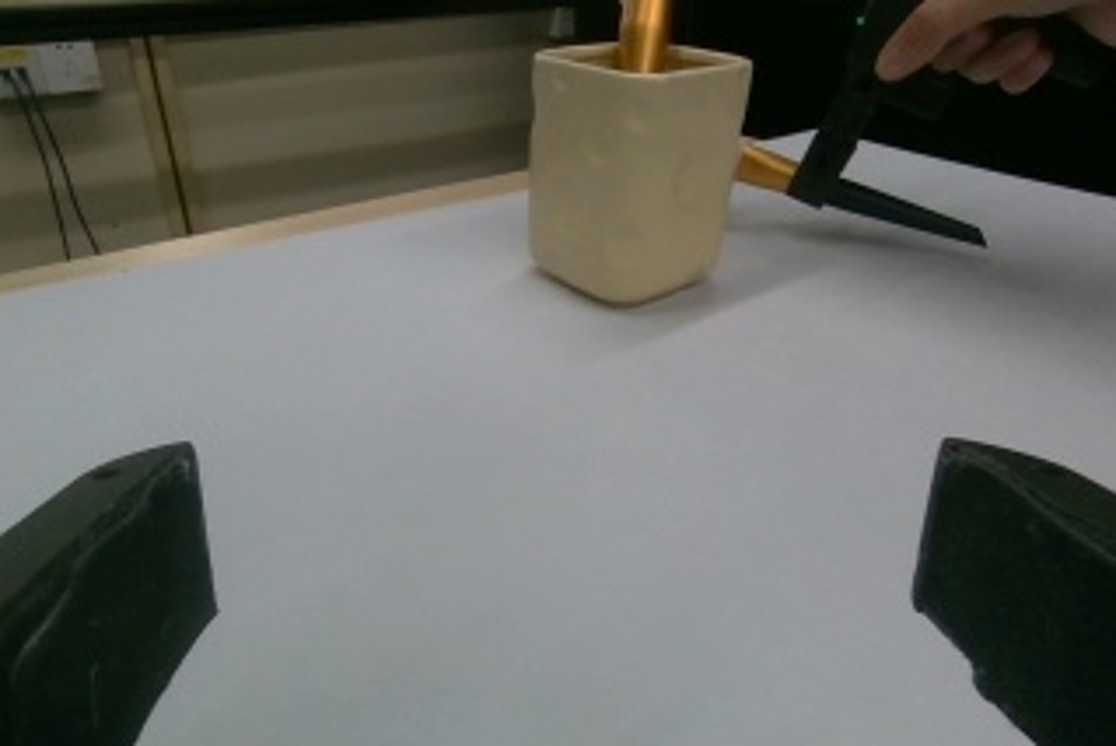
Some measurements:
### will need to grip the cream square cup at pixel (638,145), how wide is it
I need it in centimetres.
About 9.7 centimetres.

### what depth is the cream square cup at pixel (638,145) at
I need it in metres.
0.329 metres, roughly.

